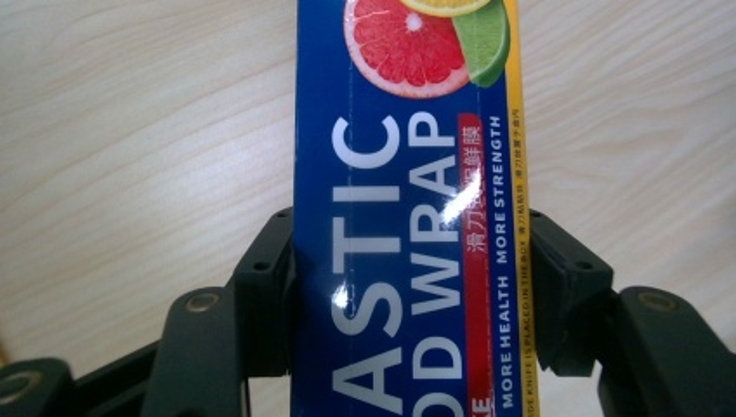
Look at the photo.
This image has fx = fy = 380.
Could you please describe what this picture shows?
A mostly blue box of plastic food wrap with citrus fruit pictured on it is between the dark jaws of a gripper, above a light wood-grain surface.

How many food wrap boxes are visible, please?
Just one.

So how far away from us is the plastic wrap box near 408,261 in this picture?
0.082 m.

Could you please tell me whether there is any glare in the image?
Yes, bright reflections of light appear on the glossy packaging.

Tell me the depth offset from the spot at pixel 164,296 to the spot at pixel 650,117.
0.042 m.

